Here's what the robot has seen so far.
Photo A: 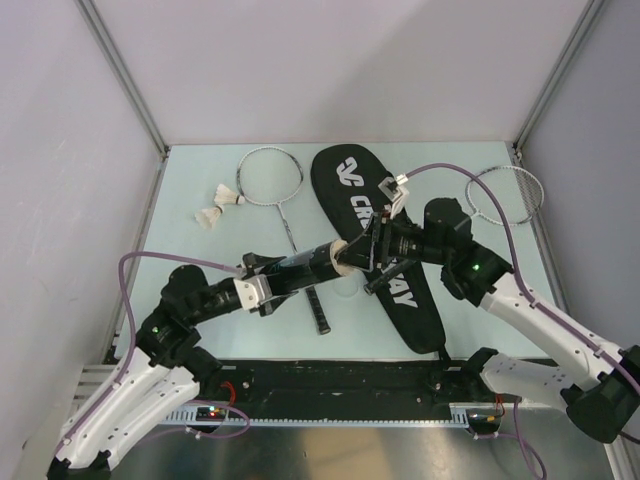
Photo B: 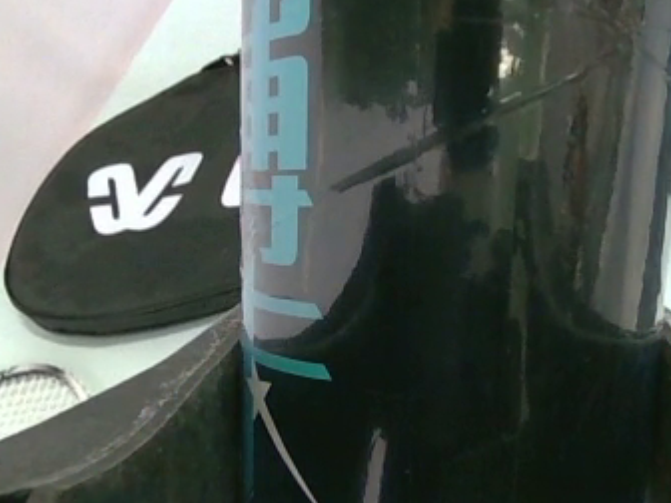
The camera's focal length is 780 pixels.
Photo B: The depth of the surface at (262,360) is 4.5 in.
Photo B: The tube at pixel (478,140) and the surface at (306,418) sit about 1.7 in from each other.
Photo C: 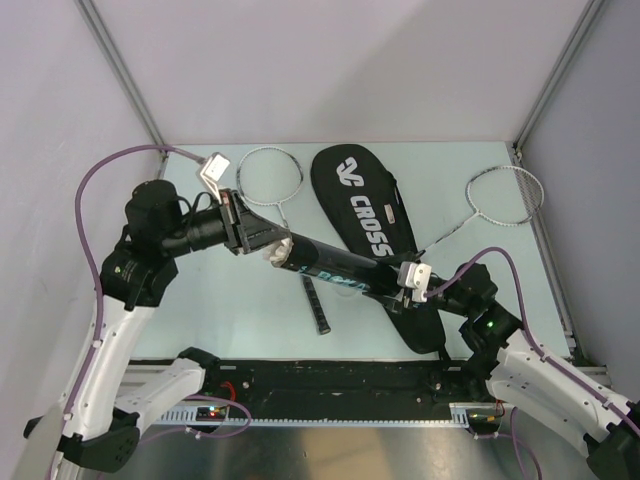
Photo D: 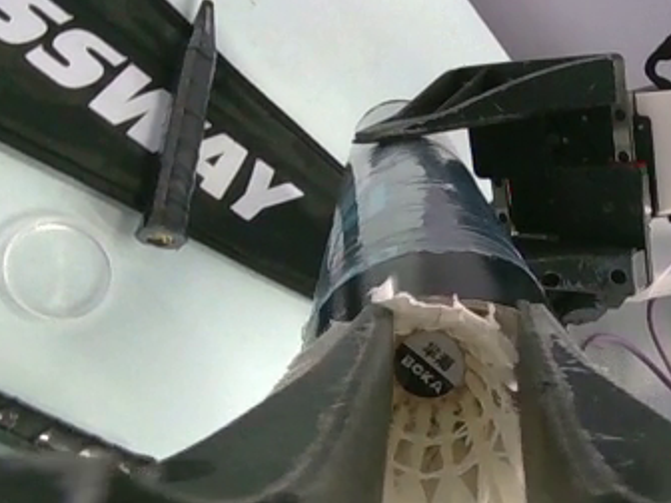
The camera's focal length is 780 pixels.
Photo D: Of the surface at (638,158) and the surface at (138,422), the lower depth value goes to the surface at (638,158).
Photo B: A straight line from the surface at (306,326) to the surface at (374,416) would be 0.6 in long.
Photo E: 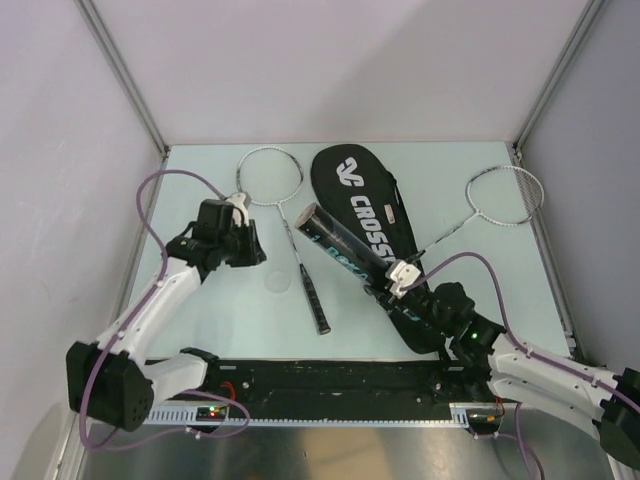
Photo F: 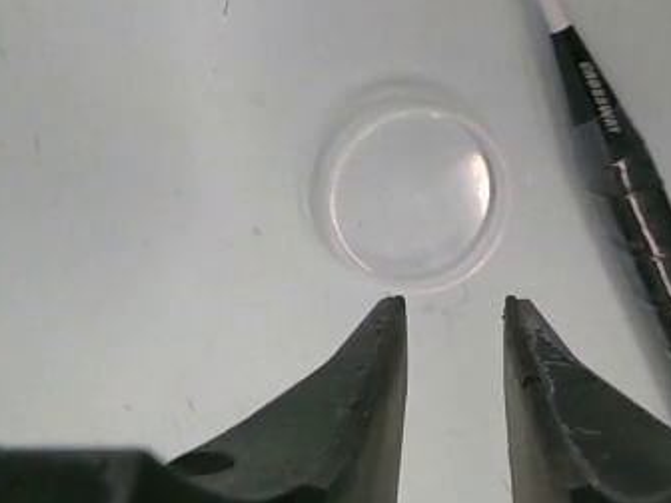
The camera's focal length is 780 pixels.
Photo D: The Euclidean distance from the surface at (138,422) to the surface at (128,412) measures 0.3 in.
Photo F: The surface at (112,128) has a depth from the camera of 9.9 in.
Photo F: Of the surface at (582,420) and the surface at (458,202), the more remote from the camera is the surface at (458,202).
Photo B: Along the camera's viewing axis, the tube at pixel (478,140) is 3.7 in out.
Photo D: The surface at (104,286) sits 20.3 in from the camera.
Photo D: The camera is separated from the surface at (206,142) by 22.9 in.
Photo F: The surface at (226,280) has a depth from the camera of 10.6 in.
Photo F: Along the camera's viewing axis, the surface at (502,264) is 11.2 in out.
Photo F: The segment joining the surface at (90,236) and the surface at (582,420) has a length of 7.9 in.
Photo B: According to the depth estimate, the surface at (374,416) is 4.0 in from the camera.
